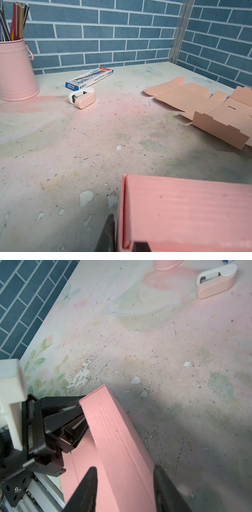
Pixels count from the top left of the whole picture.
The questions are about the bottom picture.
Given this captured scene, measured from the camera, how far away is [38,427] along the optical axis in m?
0.165

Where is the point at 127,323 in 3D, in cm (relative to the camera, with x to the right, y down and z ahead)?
(0.3, -15.1, 37.4)

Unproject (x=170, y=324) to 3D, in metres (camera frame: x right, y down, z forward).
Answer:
(0.097, -0.125, 0.318)

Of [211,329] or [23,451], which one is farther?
[211,329]

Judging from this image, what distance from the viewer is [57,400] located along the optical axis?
19.2 centimetres

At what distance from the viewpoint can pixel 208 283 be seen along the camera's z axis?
0.954ft

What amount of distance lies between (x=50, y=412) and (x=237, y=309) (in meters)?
0.357

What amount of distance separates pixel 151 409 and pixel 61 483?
0.747 feet

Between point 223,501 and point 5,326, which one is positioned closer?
point 223,501

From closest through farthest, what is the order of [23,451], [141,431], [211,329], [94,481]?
[94,481] < [23,451] < [141,431] < [211,329]

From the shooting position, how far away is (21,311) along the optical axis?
1.833ft

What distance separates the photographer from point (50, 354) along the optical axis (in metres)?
0.461

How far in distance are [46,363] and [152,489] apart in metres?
0.460

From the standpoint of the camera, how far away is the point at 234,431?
0.203 metres

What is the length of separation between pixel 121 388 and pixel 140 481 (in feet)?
0.663

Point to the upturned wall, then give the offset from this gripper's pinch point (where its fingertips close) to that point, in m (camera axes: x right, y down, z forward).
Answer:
(114,434), offset (-0.009, -0.006, 0.054)

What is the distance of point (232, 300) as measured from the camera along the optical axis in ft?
0.927

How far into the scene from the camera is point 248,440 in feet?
0.634
